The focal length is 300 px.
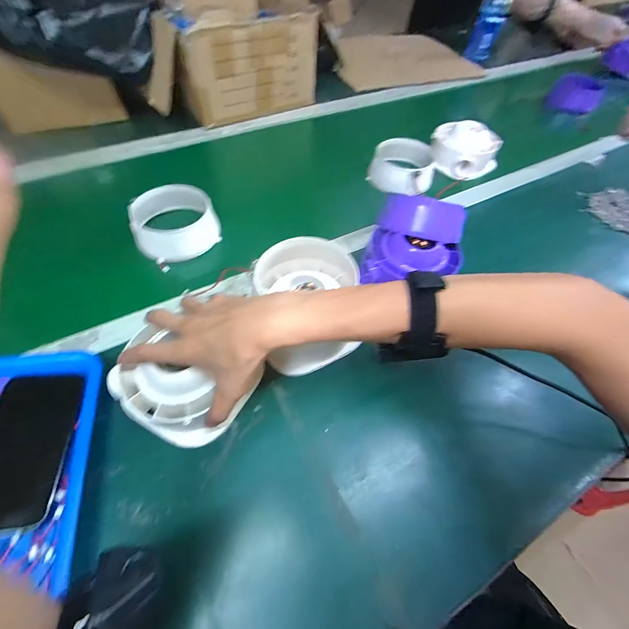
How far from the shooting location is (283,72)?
0.665m

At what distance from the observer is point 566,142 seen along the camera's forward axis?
92.0 cm

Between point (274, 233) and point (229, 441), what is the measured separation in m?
0.672

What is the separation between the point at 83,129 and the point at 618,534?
1562 mm

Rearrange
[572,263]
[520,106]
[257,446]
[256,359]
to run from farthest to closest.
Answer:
1. [520,106]
2. [572,263]
3. [257,446]
4. [256,359]

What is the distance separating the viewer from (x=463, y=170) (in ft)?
2.026

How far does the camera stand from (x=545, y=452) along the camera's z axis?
1.120ft

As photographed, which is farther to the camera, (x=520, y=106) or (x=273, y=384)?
(x=520, y=106)

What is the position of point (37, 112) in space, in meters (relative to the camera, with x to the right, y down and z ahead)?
(-0.533, -0.388, 0.585)

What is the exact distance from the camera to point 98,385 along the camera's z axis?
0.328 metres

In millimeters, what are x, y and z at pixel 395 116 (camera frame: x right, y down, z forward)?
(212, -522, 800)

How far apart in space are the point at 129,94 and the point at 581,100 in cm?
114.2

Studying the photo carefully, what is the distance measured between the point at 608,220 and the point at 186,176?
0.867 metres

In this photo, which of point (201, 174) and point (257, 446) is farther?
point (201, 174)

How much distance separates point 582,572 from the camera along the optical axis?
82.7 centimetres

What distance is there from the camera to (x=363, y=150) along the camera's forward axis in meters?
0.840

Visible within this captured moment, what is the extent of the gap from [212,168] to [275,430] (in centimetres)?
65.6

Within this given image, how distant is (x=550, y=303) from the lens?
22.6cm

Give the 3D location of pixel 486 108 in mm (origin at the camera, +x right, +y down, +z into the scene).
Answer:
(599, -716, 1056)

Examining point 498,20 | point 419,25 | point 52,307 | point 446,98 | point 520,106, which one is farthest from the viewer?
point 419,25

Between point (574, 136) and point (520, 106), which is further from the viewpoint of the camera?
point (520, 106)

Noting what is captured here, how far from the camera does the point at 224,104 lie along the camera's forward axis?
661 mm

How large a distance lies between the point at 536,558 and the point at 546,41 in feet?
5.800
